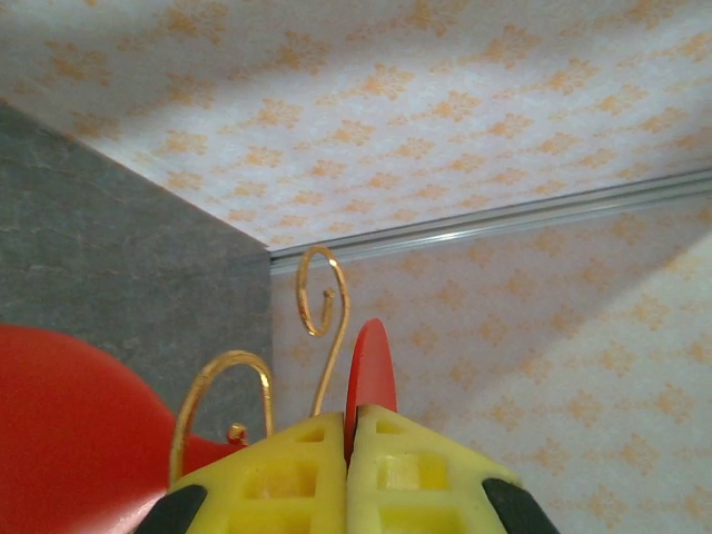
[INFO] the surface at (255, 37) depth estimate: 14.9 in
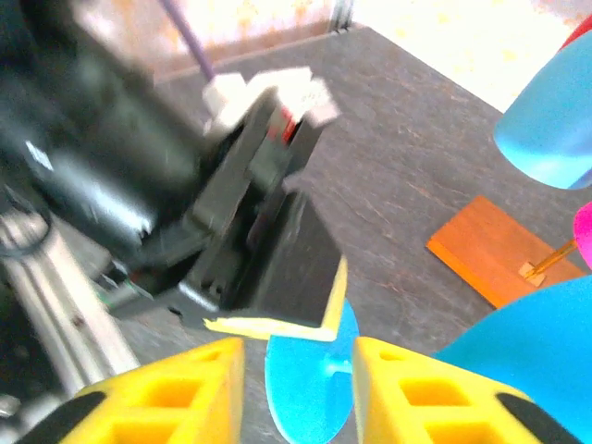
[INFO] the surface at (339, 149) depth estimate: 20.3 in
